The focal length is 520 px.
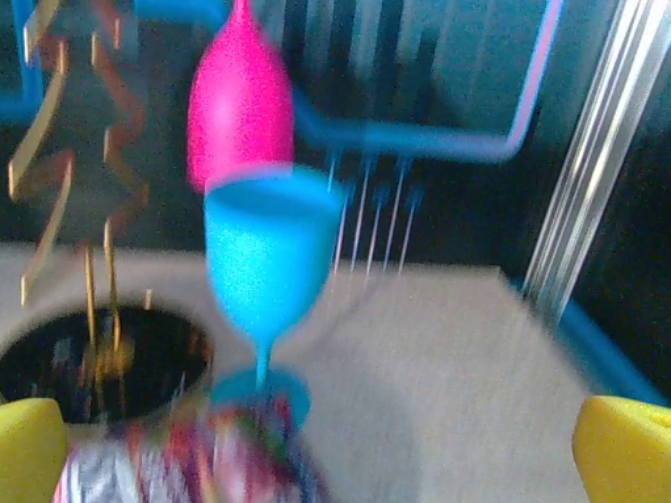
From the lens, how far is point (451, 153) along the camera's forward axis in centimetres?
53.3

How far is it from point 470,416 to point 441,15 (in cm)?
34.8

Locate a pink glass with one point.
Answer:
(237, 99)

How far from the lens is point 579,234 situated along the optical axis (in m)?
0.55

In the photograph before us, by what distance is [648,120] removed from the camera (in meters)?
0.48

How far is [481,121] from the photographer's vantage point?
0.52 metres

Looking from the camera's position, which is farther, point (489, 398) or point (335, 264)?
point (335, 264)

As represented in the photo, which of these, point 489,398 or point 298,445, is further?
point 489,398

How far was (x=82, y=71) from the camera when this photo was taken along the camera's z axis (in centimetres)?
45.0

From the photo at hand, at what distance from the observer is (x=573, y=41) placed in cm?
49.2

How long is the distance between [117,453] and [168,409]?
0.166 ft

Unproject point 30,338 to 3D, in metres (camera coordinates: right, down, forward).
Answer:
(-0.229, 0.065, 0.375)

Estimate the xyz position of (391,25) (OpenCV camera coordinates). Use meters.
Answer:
(0.052, -0.207, 0.465)

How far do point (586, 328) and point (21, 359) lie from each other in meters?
0.51

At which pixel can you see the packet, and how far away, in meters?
(191, 493), 0.271 meters

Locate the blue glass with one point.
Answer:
(269,256)

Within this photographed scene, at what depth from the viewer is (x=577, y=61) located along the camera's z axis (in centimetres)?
50.2

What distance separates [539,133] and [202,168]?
1.151 ft

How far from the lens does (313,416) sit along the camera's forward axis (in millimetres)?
374

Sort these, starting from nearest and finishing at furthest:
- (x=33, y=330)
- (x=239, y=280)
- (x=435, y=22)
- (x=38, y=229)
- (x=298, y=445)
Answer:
(x=239, y=280) → (x=298, y=445) → (x=33, y=330) → (x=435, y=22) → (x=38, y=229)
